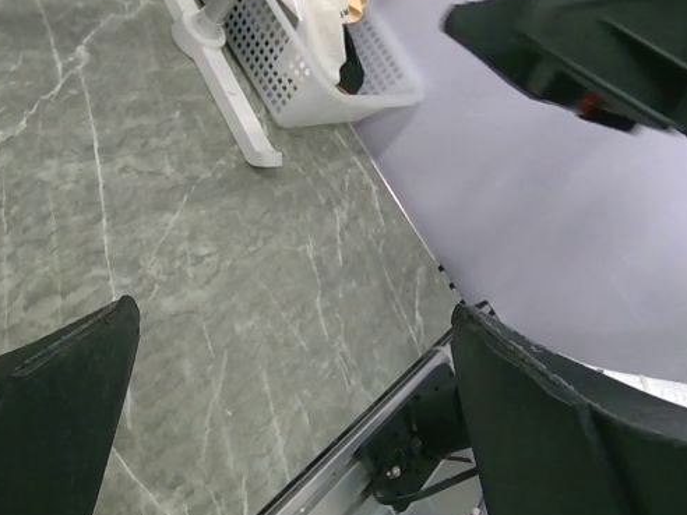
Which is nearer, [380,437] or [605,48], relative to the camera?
[605,48]

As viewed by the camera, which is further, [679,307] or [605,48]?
[679,307]

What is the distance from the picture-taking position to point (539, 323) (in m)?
0.797

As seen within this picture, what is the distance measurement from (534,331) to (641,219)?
0.699 ft

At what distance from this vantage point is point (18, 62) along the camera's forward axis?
1.467 ft

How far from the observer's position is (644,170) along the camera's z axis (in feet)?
2.217

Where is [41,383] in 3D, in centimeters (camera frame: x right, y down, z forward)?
(-5.4, 2.3, 9.5)

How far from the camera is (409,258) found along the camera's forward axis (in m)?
0.740

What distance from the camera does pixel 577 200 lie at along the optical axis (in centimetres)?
72.5

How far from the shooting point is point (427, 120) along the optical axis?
0.802 meters

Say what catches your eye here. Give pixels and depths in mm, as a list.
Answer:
- white basket (289,67): 604 mm

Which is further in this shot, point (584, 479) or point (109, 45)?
point (109, 45)

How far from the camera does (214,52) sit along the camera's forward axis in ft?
2.009

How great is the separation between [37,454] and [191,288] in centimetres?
38.1

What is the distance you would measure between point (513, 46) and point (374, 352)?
0.370 meters

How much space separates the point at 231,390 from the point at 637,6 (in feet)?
1.227

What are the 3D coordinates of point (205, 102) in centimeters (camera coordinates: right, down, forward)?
(-15.2, -17.1, 59.4)

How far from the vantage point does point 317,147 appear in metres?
0.708
